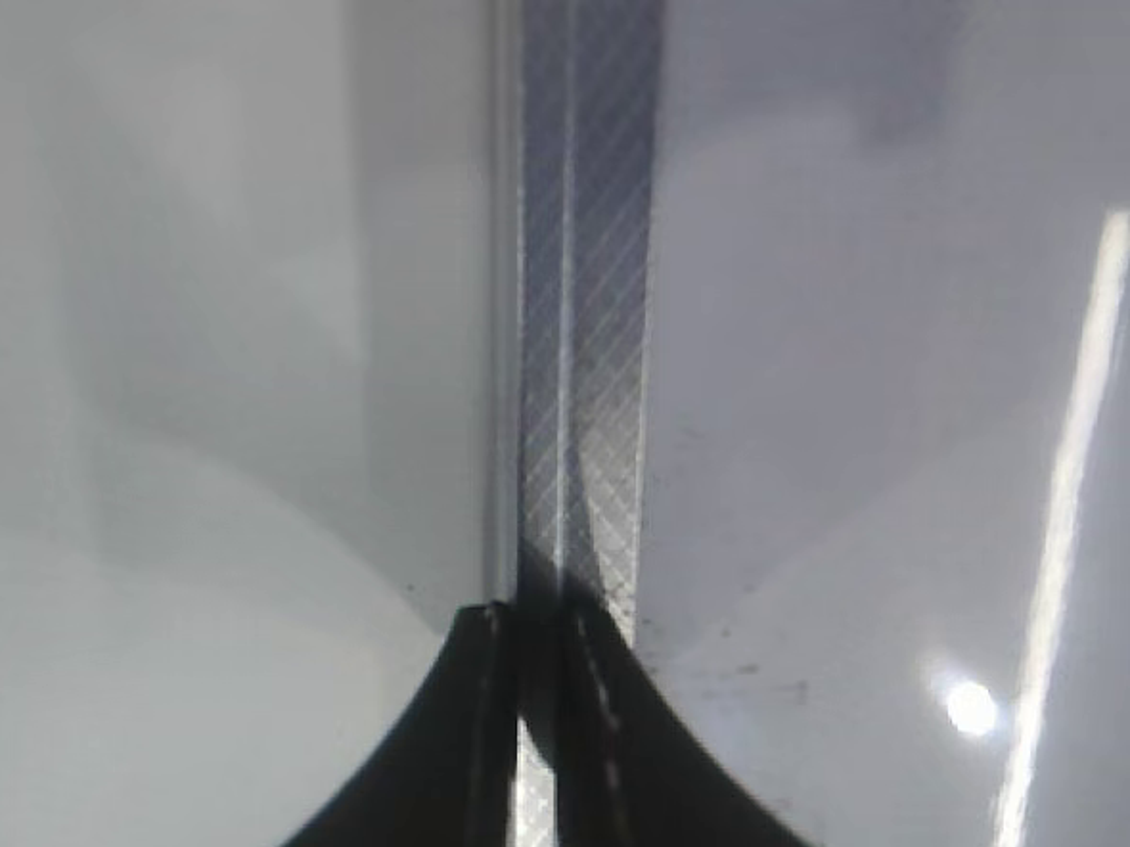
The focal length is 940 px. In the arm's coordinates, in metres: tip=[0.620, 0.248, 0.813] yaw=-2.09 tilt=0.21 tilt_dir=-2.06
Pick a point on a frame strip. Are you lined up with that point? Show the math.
Frame strip: pixel (585, 288)
Going straight down, the gripper lands at: (500, 603)
Offset right in the picture ≈ 0.011 m
Offset up in the picture ≈ 0.049 m
Picture right, in the arm's axes = (cos(yaw), sin(yaw)) = (cos(-2.09), sin(-2.09)) = (-0.496, -0.868)
Picture up, in the arm's axes = (-sin(yaw), cos(yaw)) = (0.868, -0.496)
Move = offset right × picture right + offset up × picture up = 0.011 × (-0.496, -0.868) + 0.049 × (0.868, -0.496) = (0.037, -0.034) m
Goal = tip + move = (0.620, 0.248) + (0.037, -0.034) = (0.657, 0.214) m
Length of the move = √(0.037² + (-0.034)²) = 0.050 m
Lined up (within 0.02 m)? 0.050 ≥ 0.02, so no
